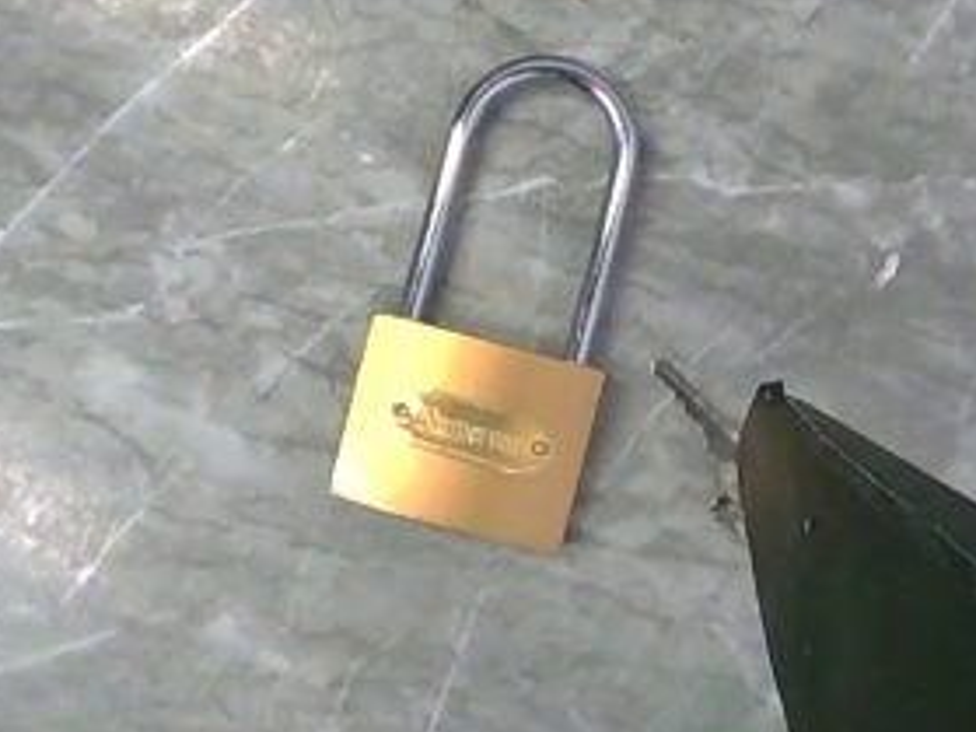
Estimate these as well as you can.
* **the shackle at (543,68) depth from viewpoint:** 12.9in
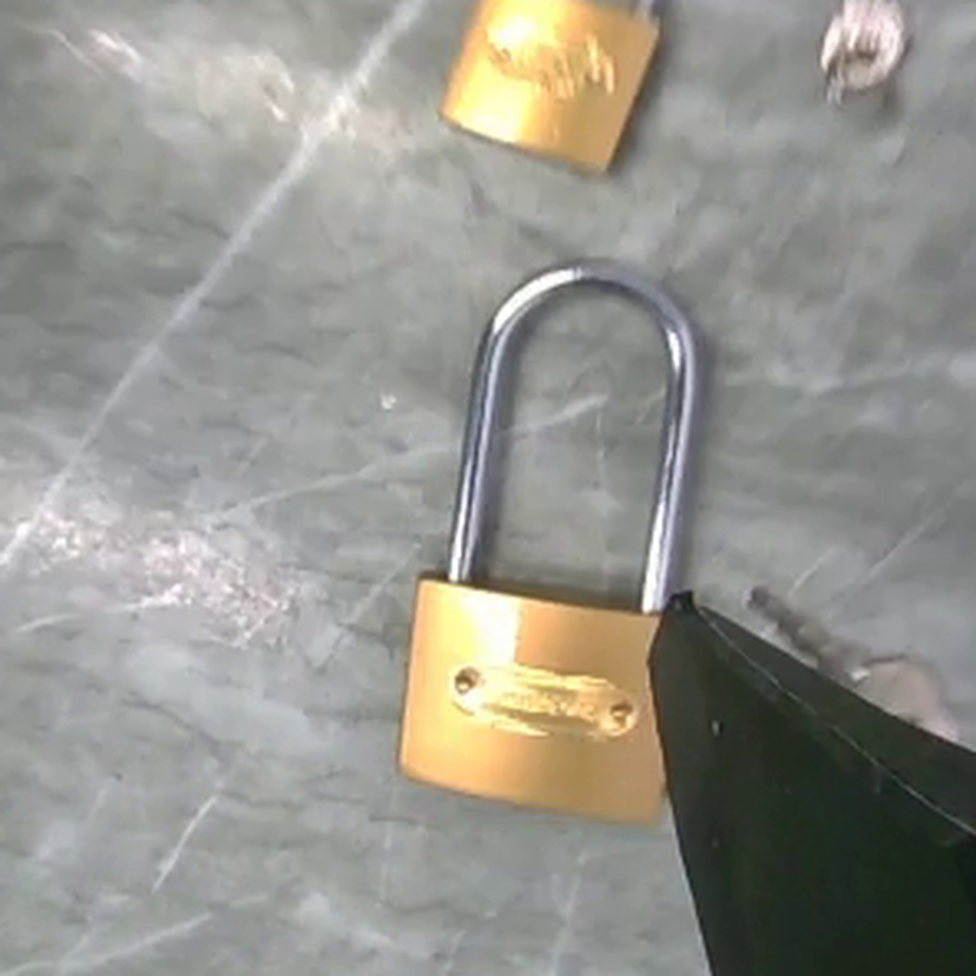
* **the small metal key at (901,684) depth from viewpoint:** 10.5in
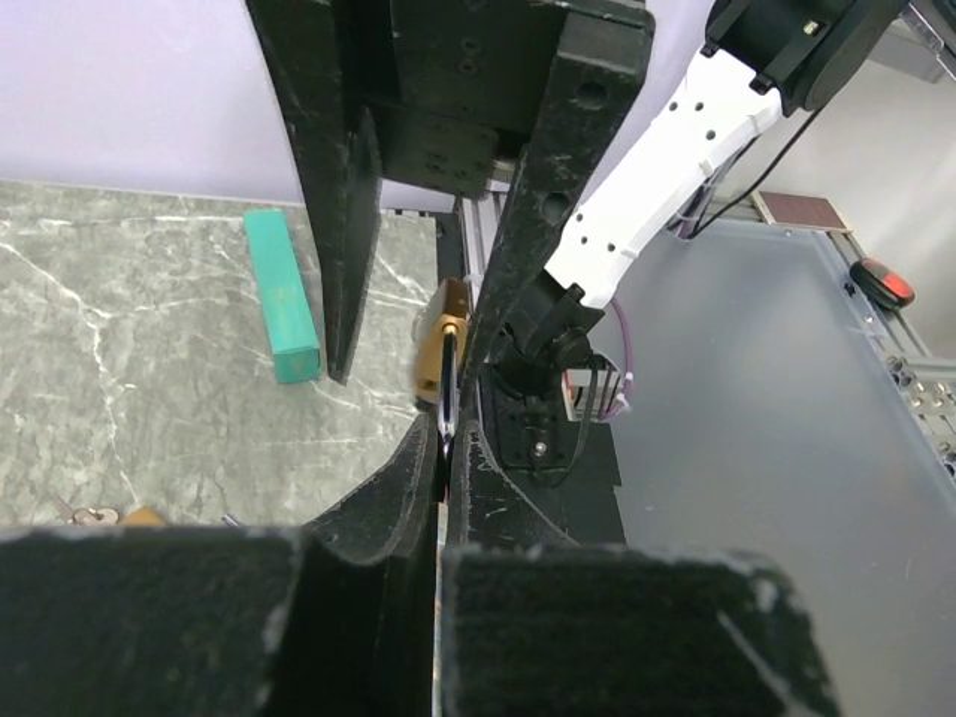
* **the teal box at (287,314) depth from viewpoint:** 20.8in
